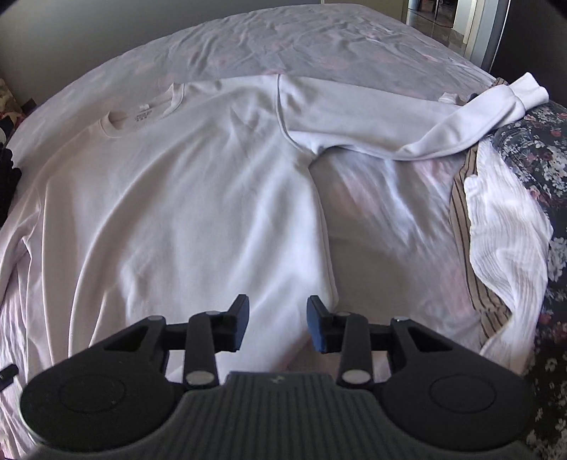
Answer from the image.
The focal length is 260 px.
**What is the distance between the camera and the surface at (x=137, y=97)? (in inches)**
19.4 in

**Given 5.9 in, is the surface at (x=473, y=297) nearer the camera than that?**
no

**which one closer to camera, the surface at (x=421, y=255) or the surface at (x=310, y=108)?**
the surface at (x=421, y=255)

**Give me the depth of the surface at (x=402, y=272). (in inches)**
10.4 in

